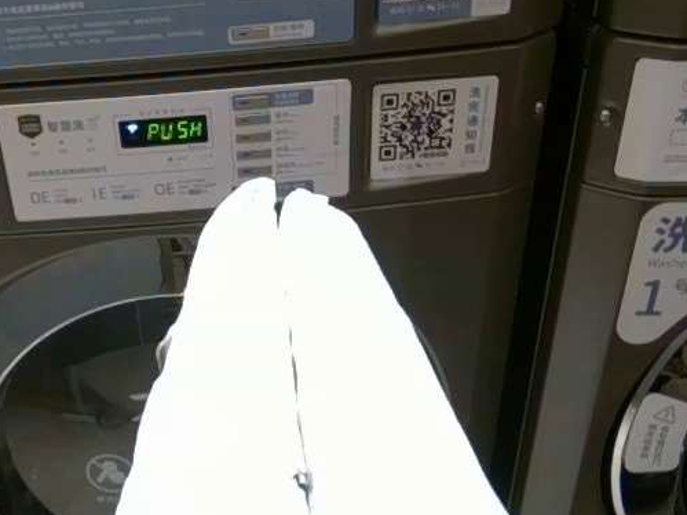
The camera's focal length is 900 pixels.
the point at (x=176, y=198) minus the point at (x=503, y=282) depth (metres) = -0.135
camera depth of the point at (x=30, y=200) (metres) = 0.733
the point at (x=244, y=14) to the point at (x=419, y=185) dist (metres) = 0.215
